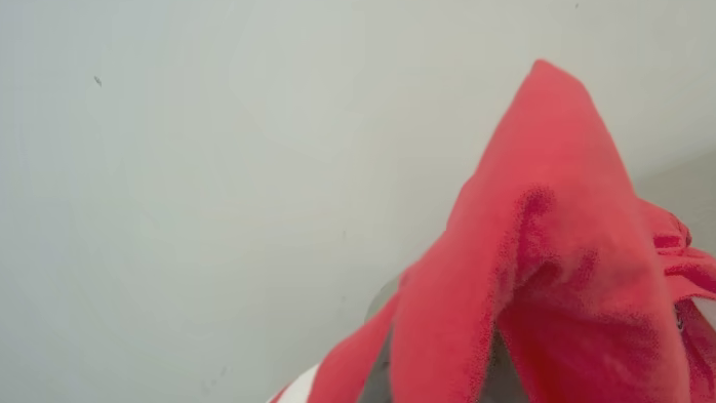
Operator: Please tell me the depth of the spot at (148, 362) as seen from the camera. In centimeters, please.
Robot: approx. 65.6 cm
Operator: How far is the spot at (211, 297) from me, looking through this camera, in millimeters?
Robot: approx. 648 mm
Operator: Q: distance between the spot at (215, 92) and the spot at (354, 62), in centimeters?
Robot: approx. 15.0 cm
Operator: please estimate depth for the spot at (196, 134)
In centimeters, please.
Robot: approx. 59.5 cm
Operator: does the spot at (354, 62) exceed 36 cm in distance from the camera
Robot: yes
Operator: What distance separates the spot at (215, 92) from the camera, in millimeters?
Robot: approx. 587 mm
